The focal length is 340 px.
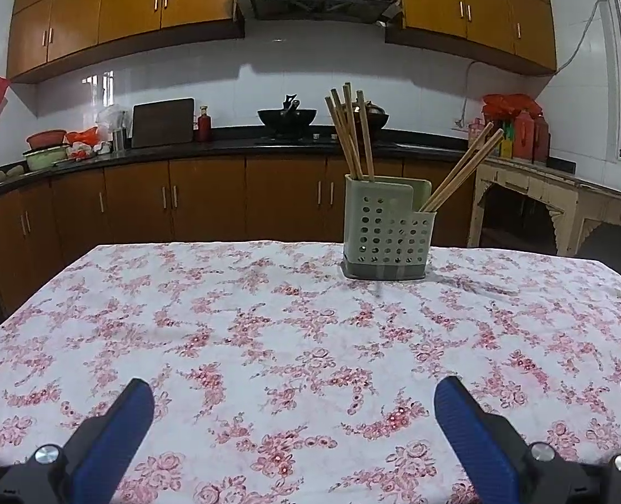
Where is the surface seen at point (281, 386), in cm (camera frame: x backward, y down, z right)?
(-28.1, 11.7, -2.5)

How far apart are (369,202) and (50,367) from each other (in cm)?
44.3

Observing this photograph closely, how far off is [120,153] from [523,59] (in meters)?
2.544

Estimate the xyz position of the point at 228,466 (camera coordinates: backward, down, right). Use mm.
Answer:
(-197, 148, -57)

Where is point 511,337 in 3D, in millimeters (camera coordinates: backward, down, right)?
(-357, 99, 249)

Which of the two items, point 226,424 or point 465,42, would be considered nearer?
point 226,424

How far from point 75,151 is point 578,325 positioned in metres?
2.512

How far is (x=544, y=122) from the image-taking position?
1.755 metres

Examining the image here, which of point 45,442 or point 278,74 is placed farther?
point 278,74

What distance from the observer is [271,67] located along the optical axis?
6.320ft

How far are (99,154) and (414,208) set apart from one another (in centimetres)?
216.3

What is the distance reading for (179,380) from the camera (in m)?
0.277

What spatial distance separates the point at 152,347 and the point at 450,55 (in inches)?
96.53

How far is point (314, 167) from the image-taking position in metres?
1.599

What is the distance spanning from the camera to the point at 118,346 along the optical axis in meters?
0.316

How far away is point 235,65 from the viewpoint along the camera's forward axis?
190.7cm

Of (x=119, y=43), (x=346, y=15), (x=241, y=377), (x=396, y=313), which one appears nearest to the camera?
(x=241, y=377)

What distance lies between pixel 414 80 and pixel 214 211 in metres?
1.534

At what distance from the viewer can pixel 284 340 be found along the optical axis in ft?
1.146

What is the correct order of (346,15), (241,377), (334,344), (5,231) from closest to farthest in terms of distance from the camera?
(241,377)
(334,344)
(5,231)
(346,15)

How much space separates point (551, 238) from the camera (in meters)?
1.445

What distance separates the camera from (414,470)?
19.8cm

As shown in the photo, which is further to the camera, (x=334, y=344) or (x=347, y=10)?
(x=347, y=10)
